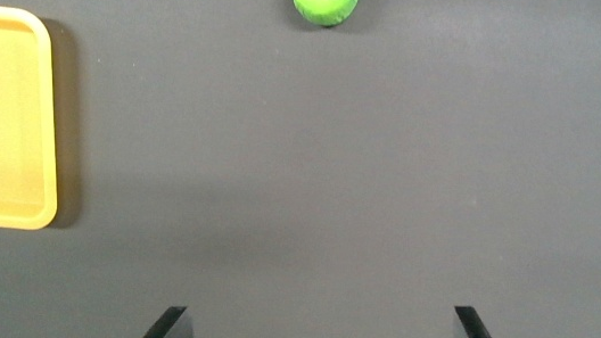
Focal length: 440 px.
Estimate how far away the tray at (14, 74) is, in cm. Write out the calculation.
Actual size ≈ 26.3 cm
Edge pixels: (15, 9), (15, 227)
Apparent size = 227 - 9 = 218 px
Depth = focal length * actual size / apparent size = 440 * 26.3 / 218 = 53.1 cm
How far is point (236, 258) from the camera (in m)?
0.58
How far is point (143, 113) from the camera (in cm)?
54.3
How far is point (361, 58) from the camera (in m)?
0.53
